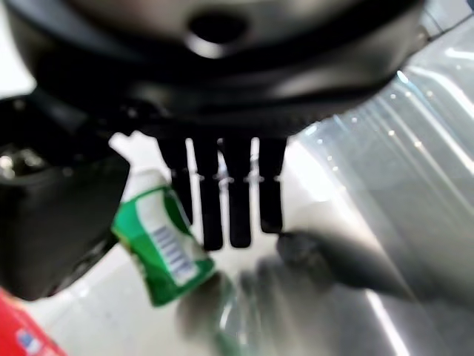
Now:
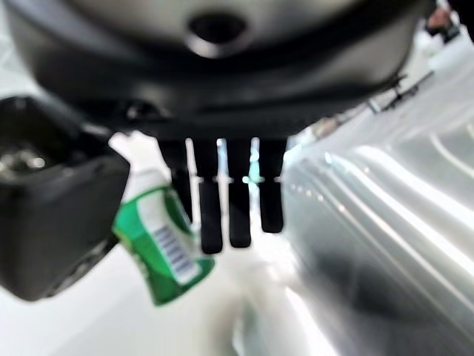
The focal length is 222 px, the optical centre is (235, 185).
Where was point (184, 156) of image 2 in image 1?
on the gripper
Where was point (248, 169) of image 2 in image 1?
moved
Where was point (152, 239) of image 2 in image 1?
moved
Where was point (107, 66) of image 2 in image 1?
on the gripper
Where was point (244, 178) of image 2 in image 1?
moved
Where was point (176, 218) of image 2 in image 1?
moved
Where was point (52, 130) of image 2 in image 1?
on the gripper
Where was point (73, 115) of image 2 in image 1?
on the gripper
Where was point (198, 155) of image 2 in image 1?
on the gripper
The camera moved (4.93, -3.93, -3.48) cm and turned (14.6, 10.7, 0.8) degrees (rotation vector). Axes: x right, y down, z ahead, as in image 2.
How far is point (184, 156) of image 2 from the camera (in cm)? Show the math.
Match in image 1: it moves with the camera, so can't triangulate
Estimated depth: about 11.4 cm
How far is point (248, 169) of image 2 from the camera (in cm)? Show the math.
Match in image 1: it moved, so can't triangulate
Estimated depth: about 11.7 cm
